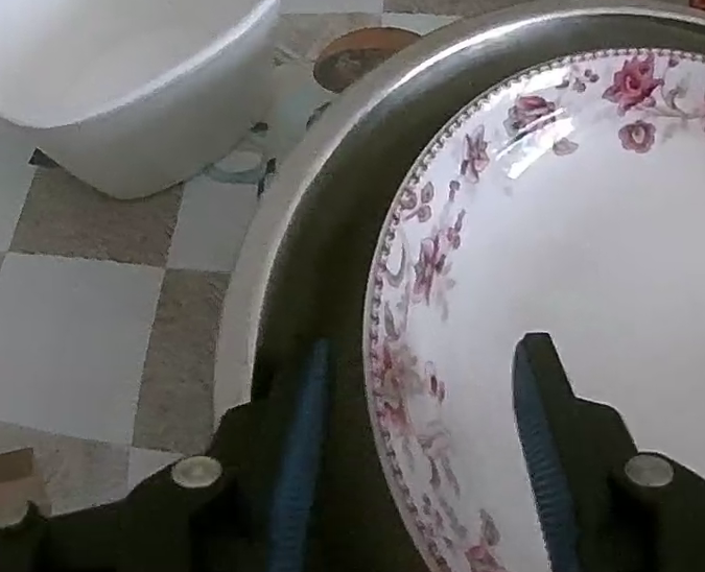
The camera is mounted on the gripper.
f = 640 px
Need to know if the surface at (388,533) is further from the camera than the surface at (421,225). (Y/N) N
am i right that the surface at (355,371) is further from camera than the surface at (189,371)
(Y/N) N
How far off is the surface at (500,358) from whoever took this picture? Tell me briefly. 154 millimetres.
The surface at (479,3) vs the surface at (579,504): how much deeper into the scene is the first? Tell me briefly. Roughly 178 millimetres farther from the camera.
